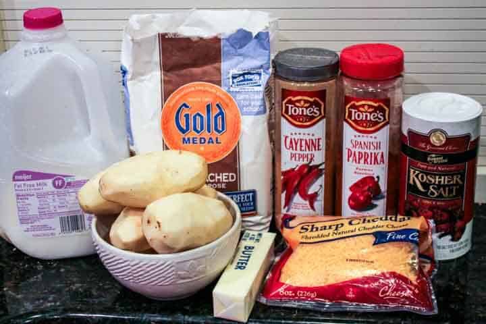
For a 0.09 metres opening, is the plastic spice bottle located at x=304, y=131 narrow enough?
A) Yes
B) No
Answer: A
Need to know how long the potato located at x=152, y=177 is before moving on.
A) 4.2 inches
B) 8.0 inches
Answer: A
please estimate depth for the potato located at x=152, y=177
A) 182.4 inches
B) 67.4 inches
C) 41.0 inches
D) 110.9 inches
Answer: C
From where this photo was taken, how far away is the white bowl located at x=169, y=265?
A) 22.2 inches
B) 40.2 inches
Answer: B
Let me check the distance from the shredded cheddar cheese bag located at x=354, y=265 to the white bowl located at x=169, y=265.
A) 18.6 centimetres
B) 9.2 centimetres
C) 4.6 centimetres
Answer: A
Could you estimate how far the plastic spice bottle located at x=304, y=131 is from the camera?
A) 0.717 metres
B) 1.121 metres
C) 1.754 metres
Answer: B
